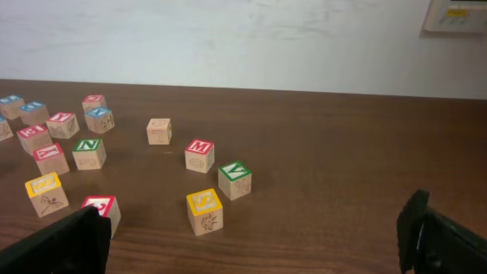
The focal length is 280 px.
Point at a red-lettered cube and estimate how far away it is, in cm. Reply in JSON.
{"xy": [35, 137], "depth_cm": 39.3}
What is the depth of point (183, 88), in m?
0.625
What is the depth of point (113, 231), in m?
0.288
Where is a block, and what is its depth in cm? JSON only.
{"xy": [204, 203], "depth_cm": 28.7}
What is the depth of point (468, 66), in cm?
57.3
